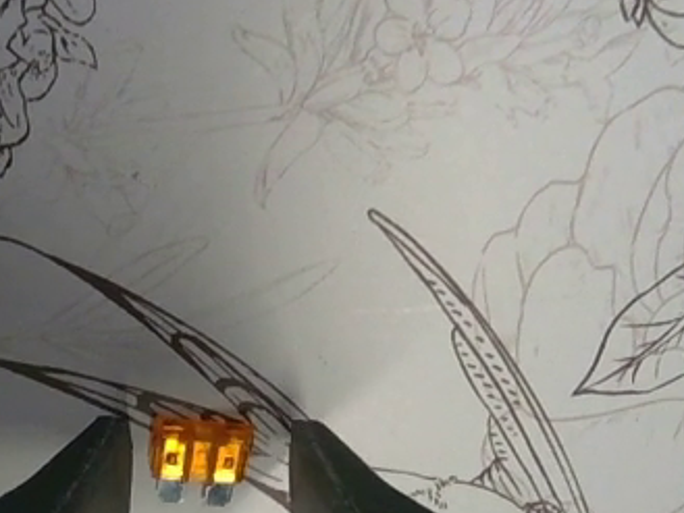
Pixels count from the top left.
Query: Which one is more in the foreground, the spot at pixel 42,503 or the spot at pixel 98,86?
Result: spot at pixel 42,503
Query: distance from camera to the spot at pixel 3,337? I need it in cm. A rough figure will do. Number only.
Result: 13
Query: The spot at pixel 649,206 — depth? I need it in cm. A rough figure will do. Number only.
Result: 15
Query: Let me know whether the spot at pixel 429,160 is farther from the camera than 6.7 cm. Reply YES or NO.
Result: YES
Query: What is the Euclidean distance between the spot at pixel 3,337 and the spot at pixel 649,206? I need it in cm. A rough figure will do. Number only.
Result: 12
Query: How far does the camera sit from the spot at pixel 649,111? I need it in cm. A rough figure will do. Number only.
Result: 15
